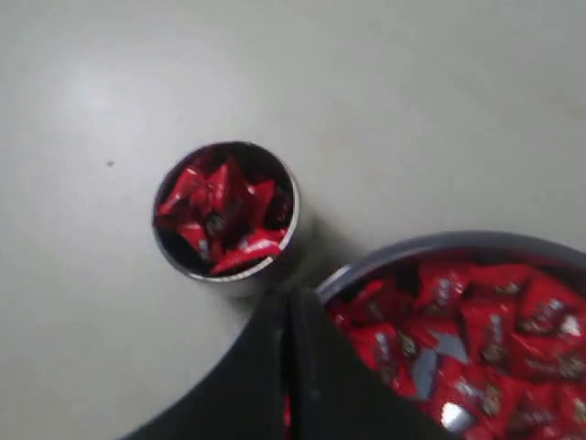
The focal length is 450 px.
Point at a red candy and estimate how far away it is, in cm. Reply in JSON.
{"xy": [489, 321], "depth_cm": 22.7}
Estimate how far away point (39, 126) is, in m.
0.30
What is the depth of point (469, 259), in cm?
22.9
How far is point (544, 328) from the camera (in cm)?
22.6
